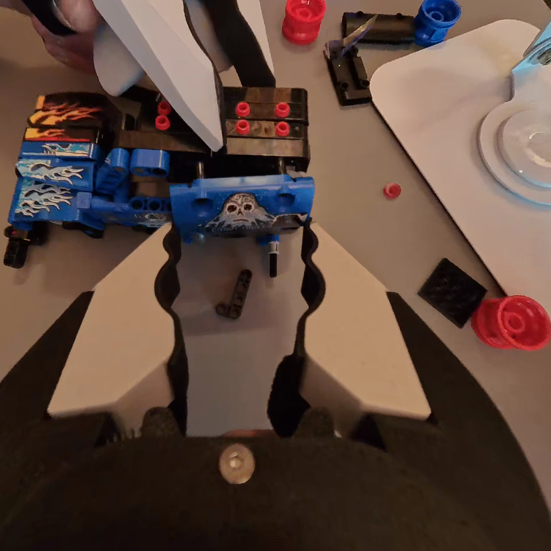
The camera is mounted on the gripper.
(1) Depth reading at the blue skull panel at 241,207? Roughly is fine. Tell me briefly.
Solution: The depth is 12 cm.
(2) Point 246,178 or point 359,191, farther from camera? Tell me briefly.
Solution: Point 359,191, I'd say.
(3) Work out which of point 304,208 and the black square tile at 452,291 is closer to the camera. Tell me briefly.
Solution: Point 304,208, by the look of it.
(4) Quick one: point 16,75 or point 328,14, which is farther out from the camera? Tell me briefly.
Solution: Point 328,14 is further.
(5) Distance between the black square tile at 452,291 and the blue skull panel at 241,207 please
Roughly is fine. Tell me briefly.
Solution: About 16 cm, straight-line.
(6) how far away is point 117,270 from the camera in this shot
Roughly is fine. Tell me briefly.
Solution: The camera is 9 cm from point 117,270.
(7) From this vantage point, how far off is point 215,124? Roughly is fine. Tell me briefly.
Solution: Roughly 11 cm from the viewpoint.
